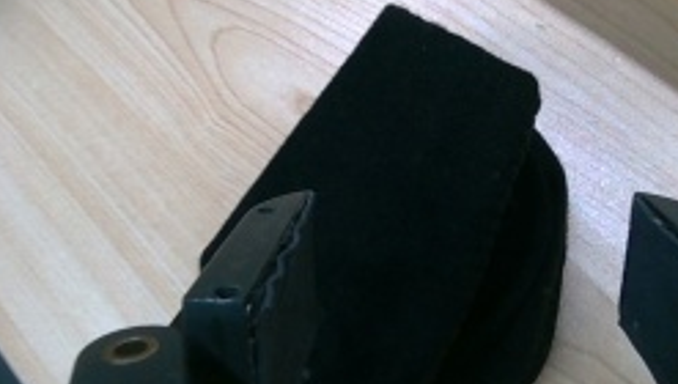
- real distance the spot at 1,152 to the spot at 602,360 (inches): 8.5
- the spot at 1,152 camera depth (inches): 9.2
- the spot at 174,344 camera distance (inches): 2.7
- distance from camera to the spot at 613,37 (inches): 6.3
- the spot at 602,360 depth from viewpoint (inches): 5.6
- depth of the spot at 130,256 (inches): 8.0
